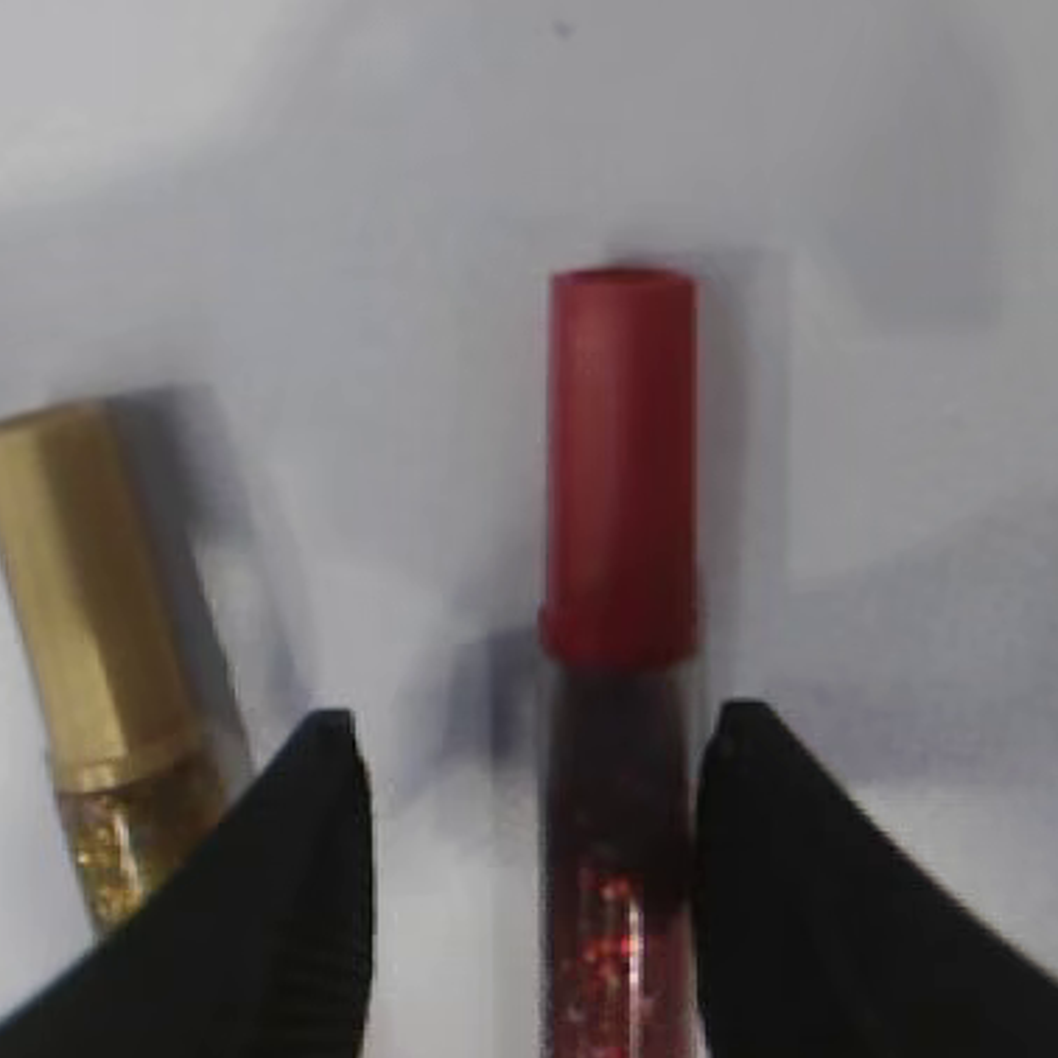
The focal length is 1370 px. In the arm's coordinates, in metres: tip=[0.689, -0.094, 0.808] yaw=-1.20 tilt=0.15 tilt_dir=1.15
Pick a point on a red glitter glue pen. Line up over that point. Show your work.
Red glitter glue pen: pixel (617, 681)
Going straight down, the gripper lands at: (525, 745)
Offset right in the picture ≈ 0.008 m
Offset up in the picture ≈ 0.010 m
Picture right, in the arm's axes = (cos(yaw), sin(yaw)) = (cos(-1.20), sin(-1.20)) = (0.362, -0.932)
Picture up, in the arm's axes = (-sin(yaw), cos(yaw)) = (0.932, 0.362)
Move = offset right × picture right + offset up × picture up = 0.008 × (0.362, -0.932) + 0.010 × (0.932, 0.362) = (0.012, -0.004) m
New position = tip + move = (0.689, -0.094) + (0.012, -0.004) = (0.701, -0.098) m
Distance to move = √(0.012² + (-0.004)²) = 0.013 m
Lined up before the move (within 0.02 m)? 0.013 < 0.02, so yes
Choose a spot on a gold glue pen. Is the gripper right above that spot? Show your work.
Gold glue pen: pixel (107, 650)
Going straight down, the gripper lands at: (525, 745)
Offset right in the picture ≈ -0.036 m
Offset up in the picture ≈ 0.009 m
Picture right, in the arm's axes = (cos(yaw), sin(yaw)) = (cos(-1.20), sin(-1.20)) = (0.362, -0.932)
Picture up, in the arm's axes = (-sin(yaw), cos(yaw)) = (0.932, 0.362)
Move = offset right × picture right + offset up × picture up = -0.036 × (0.362, -0.932) + 0.009 × (0.932, 0.362) = (-0.005, 0.037) m
New position = tip + move = (0.689, -0.094) + (-0.005, 0.037) = (0.684, -0.057) m
Distance to move = √((-0.005)² + 0.037²) = 0.037 m
Lined up (within 0.02 m)? 0.037 ≥ 0.02, so no
